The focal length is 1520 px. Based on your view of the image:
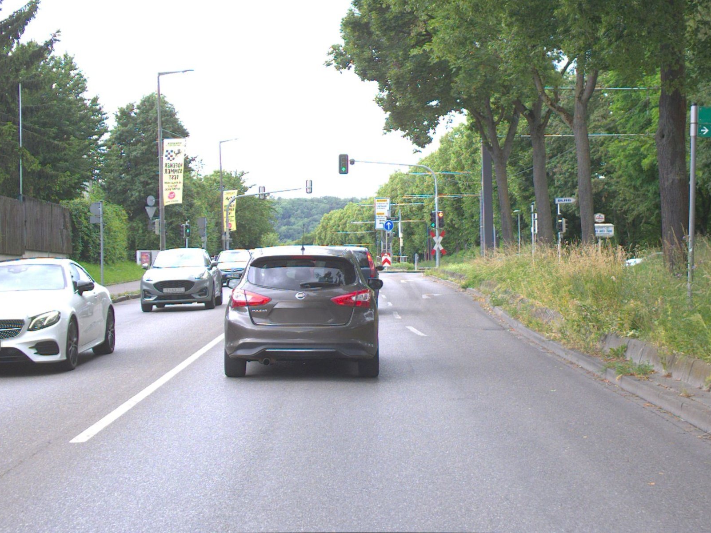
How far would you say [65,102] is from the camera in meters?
62.2

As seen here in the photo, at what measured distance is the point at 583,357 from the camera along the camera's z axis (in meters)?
20.3

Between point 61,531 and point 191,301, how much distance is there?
2977 cm

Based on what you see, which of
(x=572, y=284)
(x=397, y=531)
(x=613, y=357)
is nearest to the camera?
(x=397, y=531)

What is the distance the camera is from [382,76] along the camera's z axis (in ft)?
147

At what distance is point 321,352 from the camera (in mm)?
16489

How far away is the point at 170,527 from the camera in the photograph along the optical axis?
8259mm

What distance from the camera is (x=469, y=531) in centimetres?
832

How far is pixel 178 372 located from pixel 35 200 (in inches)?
1567

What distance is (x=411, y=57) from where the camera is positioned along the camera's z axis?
4392cm

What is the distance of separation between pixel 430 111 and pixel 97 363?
28054mm

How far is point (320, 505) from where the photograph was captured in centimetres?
893

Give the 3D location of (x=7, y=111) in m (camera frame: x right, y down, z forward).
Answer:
(-13.57, -6.02, 59.43)

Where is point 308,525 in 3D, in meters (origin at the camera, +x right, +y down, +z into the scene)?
(-0.26, 1.40, 8.27)

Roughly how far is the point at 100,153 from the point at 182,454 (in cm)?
6470

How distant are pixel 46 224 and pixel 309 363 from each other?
43.8 metres

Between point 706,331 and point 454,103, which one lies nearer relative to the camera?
point 706,331

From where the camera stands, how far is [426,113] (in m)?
46.8

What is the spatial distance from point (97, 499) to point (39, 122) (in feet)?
175

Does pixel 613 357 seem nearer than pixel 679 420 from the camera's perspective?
No

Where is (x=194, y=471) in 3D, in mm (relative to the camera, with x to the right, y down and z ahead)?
(-1087, 1370, 10275)

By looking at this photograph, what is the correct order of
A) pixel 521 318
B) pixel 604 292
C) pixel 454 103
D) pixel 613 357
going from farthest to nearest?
pixel 454 103 → pixel 521 318 → pixel 604 292 → pixel 613 357

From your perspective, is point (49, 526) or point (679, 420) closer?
point (49, 526)
